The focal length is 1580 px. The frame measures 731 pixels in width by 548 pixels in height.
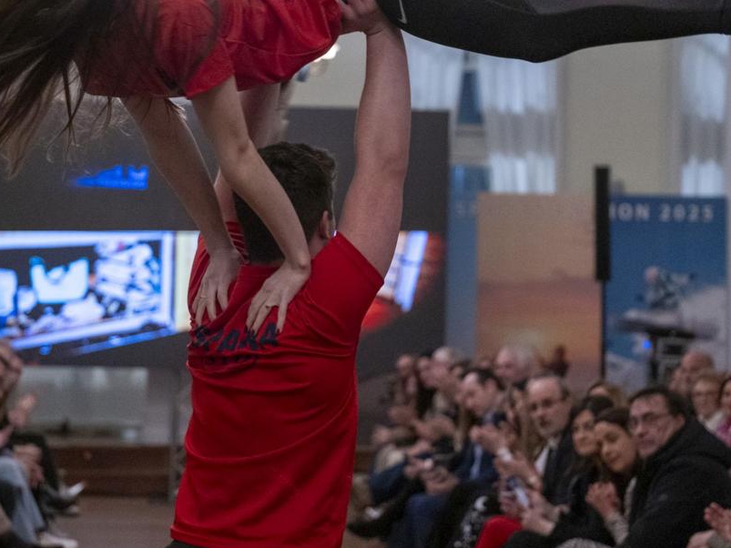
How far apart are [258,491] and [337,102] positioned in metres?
12.9

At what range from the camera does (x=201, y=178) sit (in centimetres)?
240

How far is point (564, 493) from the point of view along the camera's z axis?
6.19 meters

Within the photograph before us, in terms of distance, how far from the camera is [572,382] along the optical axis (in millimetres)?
12175

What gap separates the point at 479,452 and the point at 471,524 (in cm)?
78

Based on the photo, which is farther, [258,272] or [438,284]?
[438,284]

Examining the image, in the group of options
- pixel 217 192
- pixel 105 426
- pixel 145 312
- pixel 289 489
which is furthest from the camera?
pixel 105 426

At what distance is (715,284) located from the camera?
39.0 ft

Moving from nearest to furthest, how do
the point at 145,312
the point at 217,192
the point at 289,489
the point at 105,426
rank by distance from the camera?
1. the point at 289,489
2. the point at 217,192
3. the point at 145,312
4. the point at 105,426

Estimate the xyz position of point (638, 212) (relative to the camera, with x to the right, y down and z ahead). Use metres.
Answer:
(2.07, -0.47, 12.09)

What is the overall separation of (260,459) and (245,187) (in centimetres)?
37

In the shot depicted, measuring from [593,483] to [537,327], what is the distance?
21.3 feet

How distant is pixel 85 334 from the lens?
1099cm

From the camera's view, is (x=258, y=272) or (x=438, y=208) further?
(x=438, y=208)

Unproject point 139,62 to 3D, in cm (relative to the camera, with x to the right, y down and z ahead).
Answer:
(-30, -28, 211)

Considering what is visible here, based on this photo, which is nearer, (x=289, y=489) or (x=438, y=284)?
(x=289, y=489)

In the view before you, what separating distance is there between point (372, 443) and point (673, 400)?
20.7 feet

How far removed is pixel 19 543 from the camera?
24.9ft

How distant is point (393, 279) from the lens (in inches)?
452

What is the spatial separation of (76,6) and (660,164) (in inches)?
526

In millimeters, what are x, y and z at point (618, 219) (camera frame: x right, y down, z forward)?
(1919, -412, 12095)

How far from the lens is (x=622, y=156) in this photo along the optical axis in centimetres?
1500

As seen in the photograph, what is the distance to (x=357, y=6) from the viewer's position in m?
2.37
